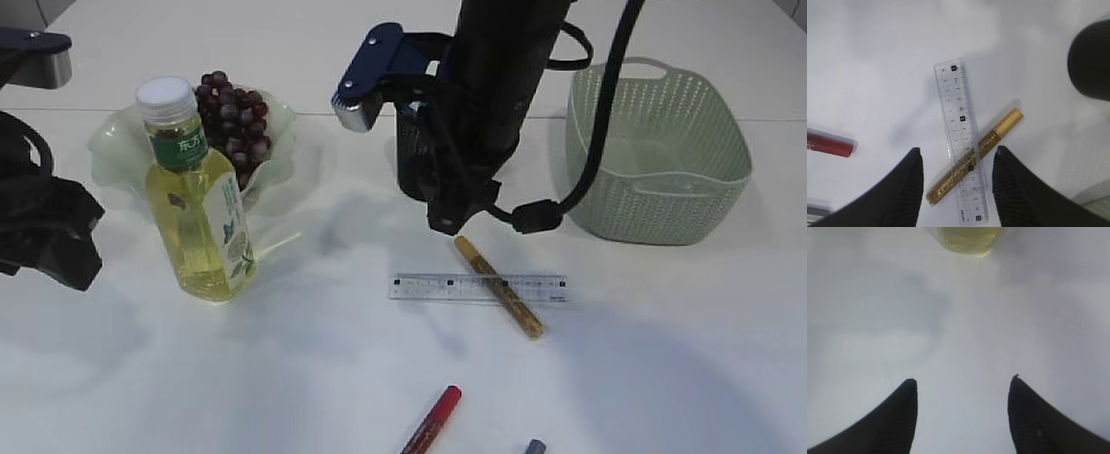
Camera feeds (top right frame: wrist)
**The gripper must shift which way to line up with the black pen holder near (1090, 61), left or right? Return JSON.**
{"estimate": "right"}

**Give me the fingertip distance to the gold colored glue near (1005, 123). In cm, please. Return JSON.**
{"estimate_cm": 12.3}

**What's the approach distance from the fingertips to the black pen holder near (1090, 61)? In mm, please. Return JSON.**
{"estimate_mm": 105}

